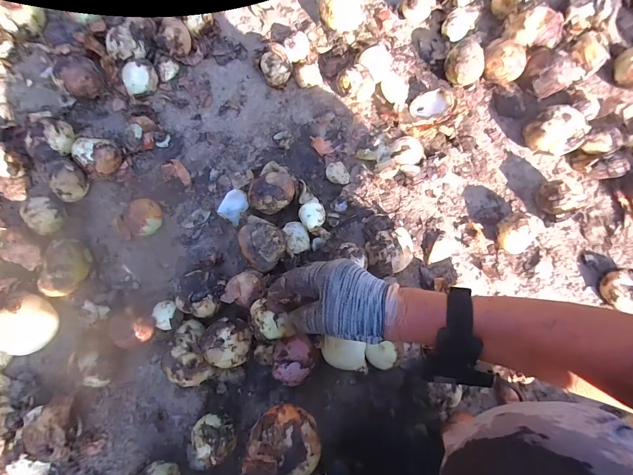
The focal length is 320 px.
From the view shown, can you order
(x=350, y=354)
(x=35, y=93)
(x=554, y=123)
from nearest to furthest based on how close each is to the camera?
(x=350, y=354), (x=554, y=123), (x=35, y=93)

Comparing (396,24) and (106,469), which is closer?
(106,469)

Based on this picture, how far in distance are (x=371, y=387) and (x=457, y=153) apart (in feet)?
1.276

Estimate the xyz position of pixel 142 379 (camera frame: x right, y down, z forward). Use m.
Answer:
(-0.245, 0.200, 0.448)

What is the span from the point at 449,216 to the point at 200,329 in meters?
0.411

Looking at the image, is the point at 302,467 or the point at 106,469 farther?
the point at 106,469

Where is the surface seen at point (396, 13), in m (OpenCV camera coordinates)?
(0.143, -0.397, 0.563)

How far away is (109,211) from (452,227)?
53.2cm

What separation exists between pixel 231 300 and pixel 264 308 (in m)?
0.053

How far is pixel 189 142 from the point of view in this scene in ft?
1.694

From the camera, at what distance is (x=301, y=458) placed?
0.962ft

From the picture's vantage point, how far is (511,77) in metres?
0.506

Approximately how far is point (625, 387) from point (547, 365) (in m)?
0.044

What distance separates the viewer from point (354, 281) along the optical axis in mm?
320

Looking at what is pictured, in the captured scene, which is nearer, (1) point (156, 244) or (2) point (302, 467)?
(2) point (302, 467)

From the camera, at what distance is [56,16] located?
54.8 cm

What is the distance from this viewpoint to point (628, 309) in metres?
0.454

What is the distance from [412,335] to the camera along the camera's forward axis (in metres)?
0.299

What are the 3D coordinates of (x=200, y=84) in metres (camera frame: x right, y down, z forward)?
(-0.195, -0.256, 0.534)

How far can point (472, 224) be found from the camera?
0.494 m

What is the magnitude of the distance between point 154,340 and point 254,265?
188 millimetres

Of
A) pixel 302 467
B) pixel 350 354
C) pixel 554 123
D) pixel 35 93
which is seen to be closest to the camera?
pixel 302 467

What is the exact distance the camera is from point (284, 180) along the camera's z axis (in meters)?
0.456
